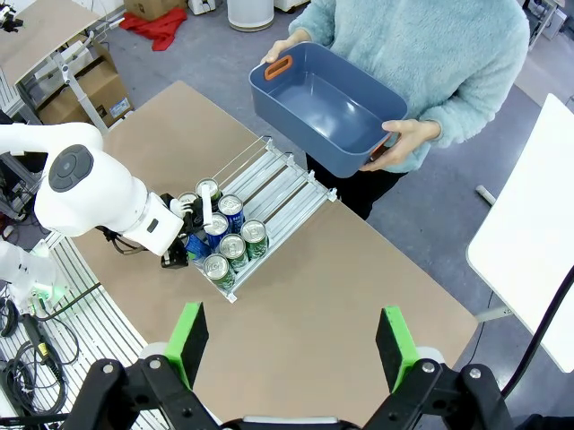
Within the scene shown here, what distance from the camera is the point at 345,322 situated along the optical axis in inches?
28.21

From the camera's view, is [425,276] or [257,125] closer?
[425,276]

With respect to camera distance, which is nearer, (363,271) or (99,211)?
(99,211)

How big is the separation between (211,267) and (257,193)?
0.283 metres

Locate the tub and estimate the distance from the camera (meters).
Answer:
[316,111], 0.688 meters

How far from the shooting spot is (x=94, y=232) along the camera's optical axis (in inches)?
30.80

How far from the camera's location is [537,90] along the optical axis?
2305mm

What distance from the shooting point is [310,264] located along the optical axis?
766mm

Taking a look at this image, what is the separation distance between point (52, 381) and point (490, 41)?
4.620ft

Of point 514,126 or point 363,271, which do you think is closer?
point 363,271

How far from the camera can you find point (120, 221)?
0.408 meters

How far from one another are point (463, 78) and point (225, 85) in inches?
74.57

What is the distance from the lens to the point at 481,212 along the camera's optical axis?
1844 millimetres

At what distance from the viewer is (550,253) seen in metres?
0.799

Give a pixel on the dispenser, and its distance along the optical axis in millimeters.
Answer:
(285, 187), 839 millimeters

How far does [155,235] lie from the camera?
1.458 feet

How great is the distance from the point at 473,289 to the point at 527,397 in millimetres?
880

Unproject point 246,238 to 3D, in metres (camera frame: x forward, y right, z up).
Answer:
(0.641, -0.079, -0.031)

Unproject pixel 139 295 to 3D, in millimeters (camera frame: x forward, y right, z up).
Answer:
(726, -360, -176)
